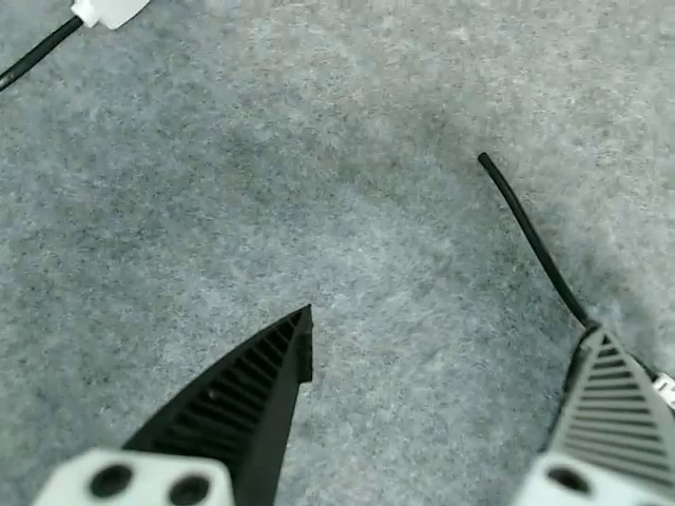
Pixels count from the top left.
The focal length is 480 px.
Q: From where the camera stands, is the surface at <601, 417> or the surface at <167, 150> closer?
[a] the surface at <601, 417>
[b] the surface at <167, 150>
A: a
